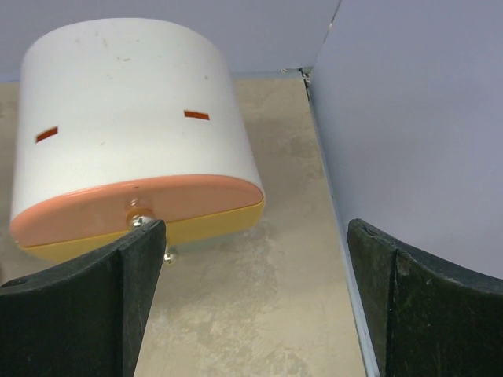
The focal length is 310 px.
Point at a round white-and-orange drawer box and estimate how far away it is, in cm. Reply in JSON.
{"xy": [131, 126], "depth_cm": 23.2}
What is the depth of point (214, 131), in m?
0.26
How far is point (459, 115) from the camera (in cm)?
28.8
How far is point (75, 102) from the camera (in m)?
0.24
